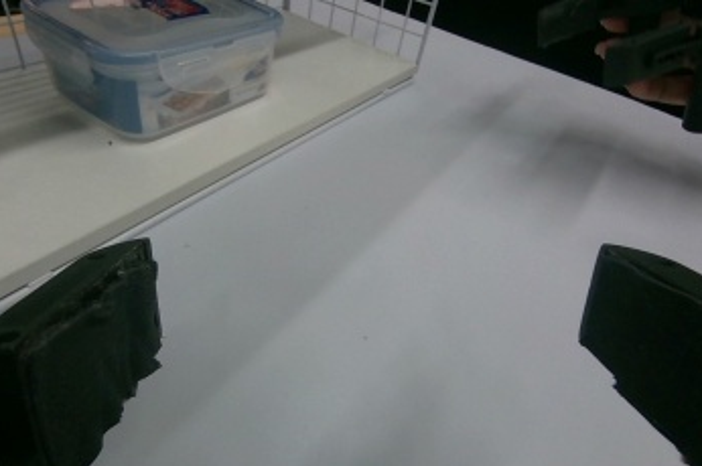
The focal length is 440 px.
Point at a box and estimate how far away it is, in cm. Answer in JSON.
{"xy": [157, 61], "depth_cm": 21.3}
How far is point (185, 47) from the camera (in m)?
0.221
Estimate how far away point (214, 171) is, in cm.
23.6
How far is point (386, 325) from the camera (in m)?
0.194
